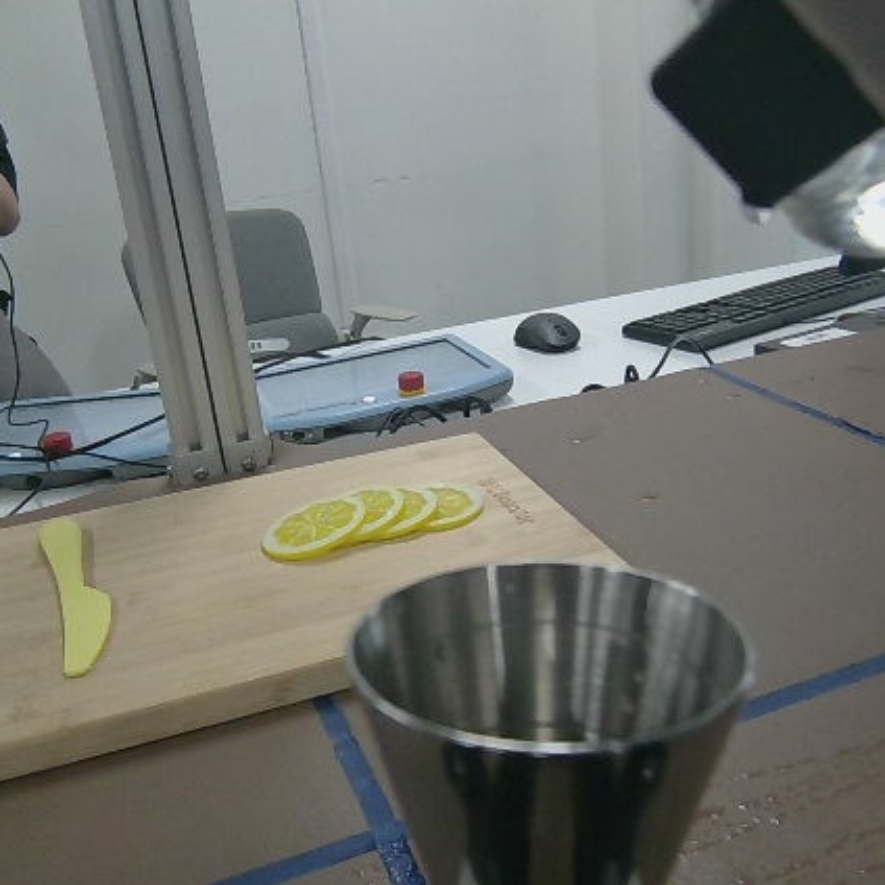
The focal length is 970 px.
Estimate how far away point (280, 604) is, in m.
0.467
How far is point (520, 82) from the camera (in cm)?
265.3
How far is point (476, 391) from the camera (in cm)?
107.5
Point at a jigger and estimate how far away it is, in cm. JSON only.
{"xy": [554, 702], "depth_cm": 14.2}
